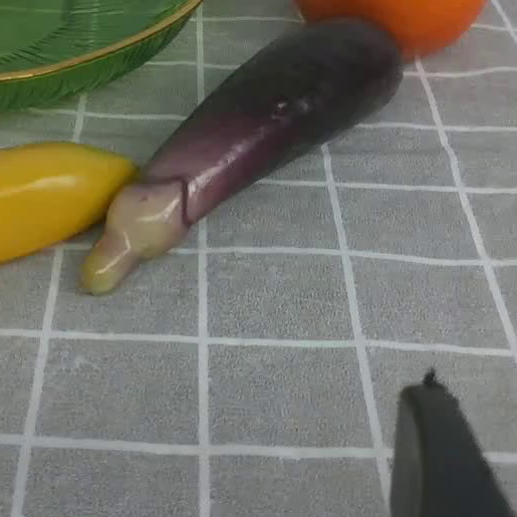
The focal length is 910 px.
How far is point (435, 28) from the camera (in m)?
0.375
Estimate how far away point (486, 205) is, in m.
0.329
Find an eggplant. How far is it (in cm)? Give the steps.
Pixel: (265, 114)
Edges: (201, 104), (253, 182)
Size in pixels = √((253 - 201)² + (182 - 104)²) = 94 px
Physical size ≈ 3.4 cm
Depth = focal length · physical size / size in pixels = 910 · 3.4 / 94 = 32.9 cm
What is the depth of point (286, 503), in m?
0.238
